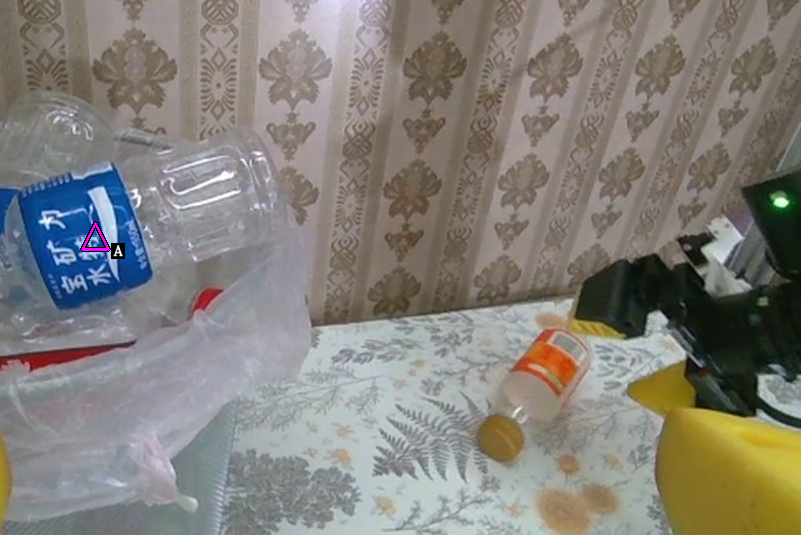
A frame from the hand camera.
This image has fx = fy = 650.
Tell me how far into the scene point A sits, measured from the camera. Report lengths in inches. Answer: 11.4
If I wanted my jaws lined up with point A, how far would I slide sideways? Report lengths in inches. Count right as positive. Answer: -4.0
